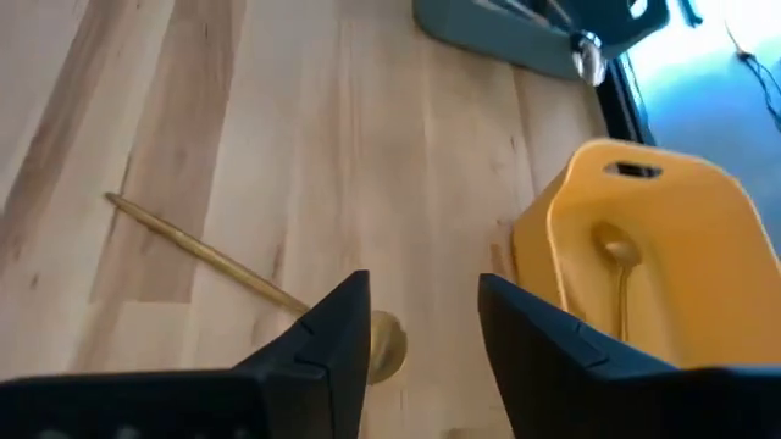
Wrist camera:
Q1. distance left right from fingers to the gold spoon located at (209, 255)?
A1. 111 mm left

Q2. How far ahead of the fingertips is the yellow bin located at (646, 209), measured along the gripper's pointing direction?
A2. 174 mm

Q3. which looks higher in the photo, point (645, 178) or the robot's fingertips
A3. point (645, 178)

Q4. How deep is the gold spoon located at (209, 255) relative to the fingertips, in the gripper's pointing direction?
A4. 93 mm

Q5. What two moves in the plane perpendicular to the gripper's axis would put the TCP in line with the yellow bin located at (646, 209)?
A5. 168 mm right / 37 mm down

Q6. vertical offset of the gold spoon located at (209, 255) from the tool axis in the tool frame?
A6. 35 mm down

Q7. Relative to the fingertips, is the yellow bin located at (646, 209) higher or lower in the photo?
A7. higher

